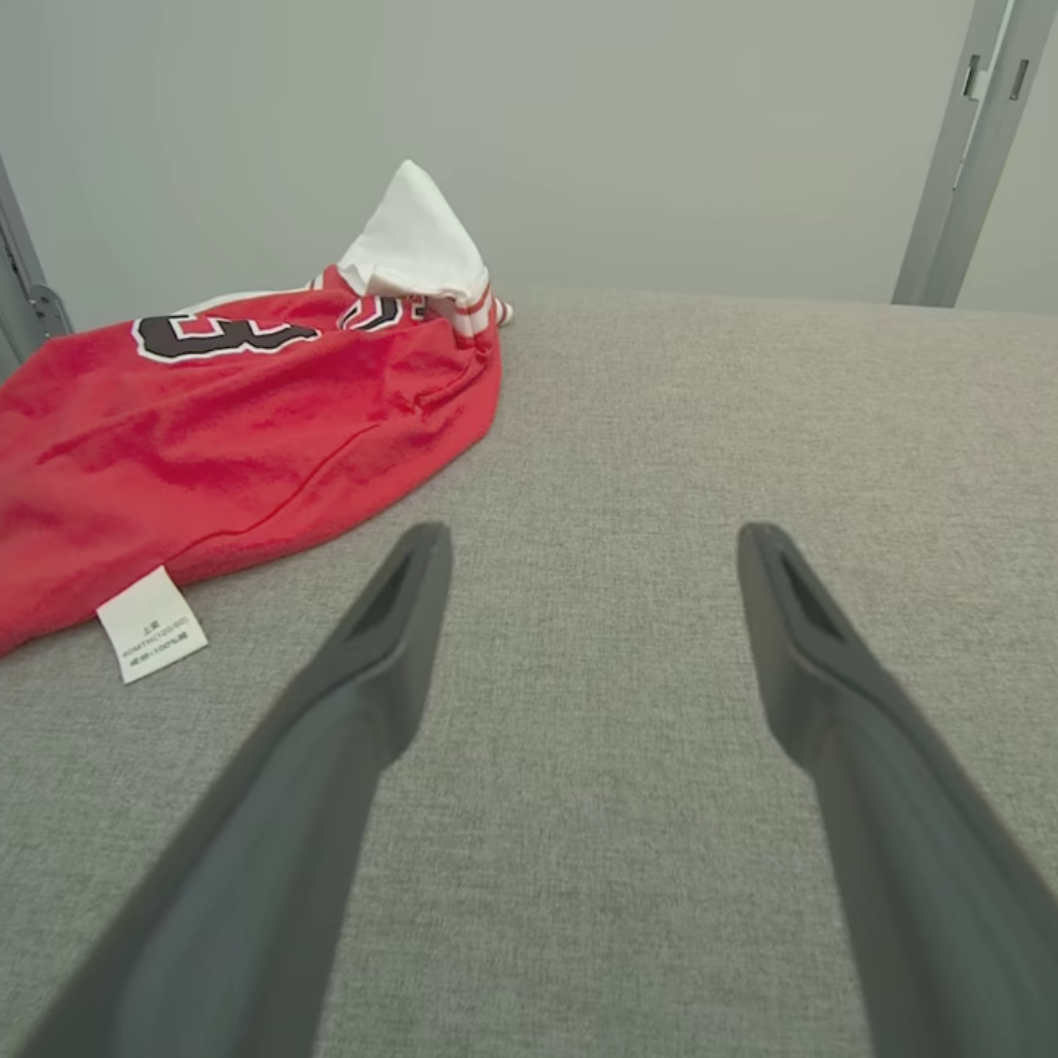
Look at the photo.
the white care label span across ... 2.6 centimetres.
the white care label compared to the garment, nearer ... The white care label.
